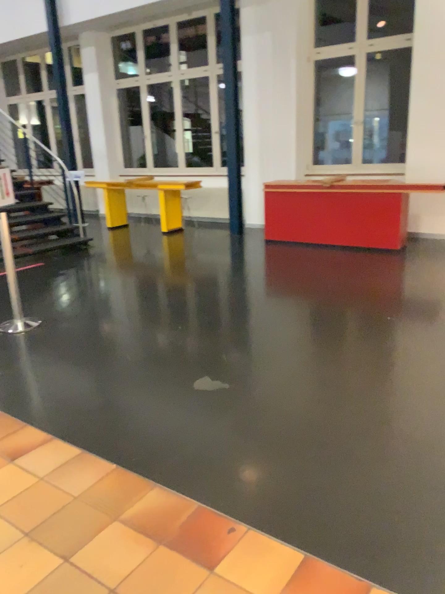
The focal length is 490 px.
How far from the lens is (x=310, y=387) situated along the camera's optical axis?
3.03m

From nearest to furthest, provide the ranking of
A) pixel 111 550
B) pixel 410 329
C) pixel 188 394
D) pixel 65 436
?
pixel 111 550 < pixel 65 436 < pixel 188 394 < pixel 410 329

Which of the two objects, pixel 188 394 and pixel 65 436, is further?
pixel 188 394

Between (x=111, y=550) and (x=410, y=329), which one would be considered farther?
(x=410, y=329)

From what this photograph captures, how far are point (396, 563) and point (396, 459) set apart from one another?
0.62 m

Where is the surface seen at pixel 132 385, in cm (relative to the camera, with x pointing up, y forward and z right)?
(-61, 315, -58)

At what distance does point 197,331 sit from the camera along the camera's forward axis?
399cm

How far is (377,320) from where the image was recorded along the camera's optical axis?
407 cm

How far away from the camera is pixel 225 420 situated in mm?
2701

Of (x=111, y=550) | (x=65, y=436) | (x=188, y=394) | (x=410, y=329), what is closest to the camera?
(x=111, y=550)

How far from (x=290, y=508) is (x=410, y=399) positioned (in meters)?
1.18

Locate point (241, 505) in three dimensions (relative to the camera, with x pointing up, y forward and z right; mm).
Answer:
(-902, 2047, 82)

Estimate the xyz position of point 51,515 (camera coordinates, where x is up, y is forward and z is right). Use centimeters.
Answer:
(-94, 205, -72)

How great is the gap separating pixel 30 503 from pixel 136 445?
56cm

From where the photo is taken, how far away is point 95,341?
3.89 metres

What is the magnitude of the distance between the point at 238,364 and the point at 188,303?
140cm

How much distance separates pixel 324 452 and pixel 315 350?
4.14ft

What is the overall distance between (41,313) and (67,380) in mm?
1531

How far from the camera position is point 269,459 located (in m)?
2.33

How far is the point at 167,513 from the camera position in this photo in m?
2.03

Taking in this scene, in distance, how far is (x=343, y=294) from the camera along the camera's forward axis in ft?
15.6

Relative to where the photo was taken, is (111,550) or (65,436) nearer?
(111,550)

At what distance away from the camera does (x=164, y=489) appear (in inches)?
85.5
